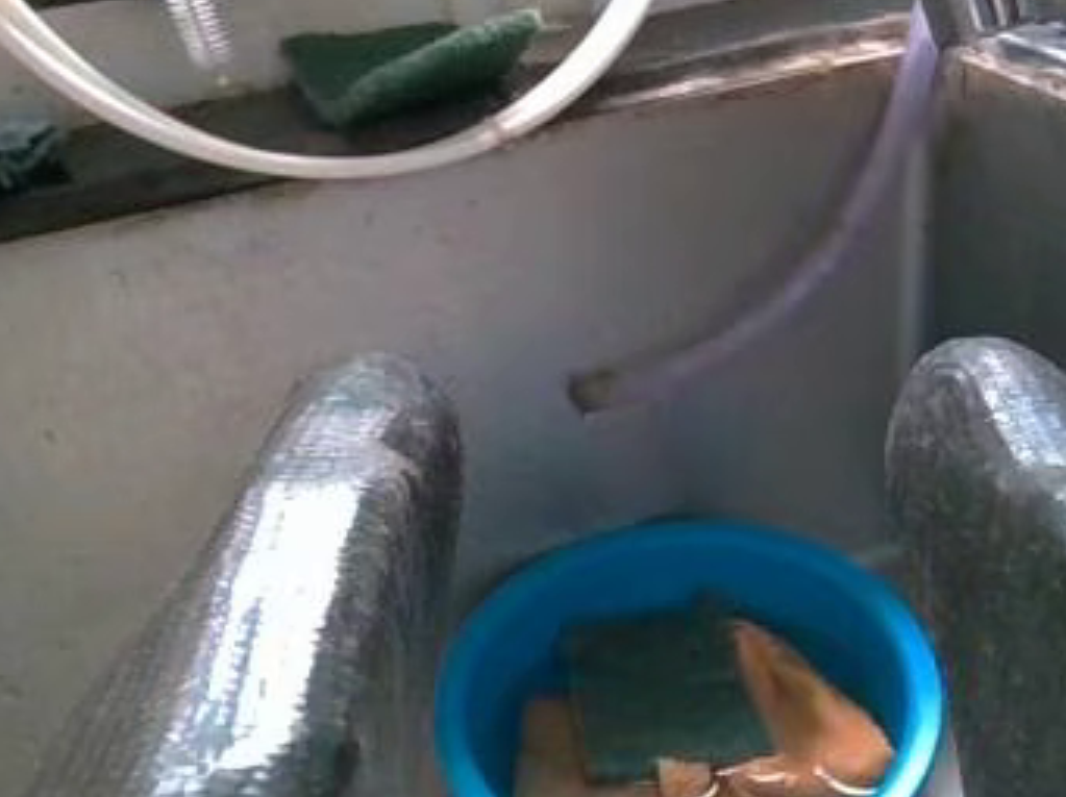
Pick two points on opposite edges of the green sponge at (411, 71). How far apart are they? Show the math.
Actual size ≈ 6.8 cm
Edges: (299, 84), (519, 59)
Apparent size = sqrt((519 - 299)^2 + (84 - 59)^2) = 221 px
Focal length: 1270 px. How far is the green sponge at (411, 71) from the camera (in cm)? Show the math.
Depth = focal length * actual size / apparent size = 1270 * 6.8 / 221 = 39.1 cm
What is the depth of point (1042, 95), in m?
0.37
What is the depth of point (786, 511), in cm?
47.9
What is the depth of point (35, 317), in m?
0.36
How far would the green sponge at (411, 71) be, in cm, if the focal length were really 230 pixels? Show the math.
Depth = focal length * actual size / apparent size = 230 * 6.8 / 221 = 7.1 cm
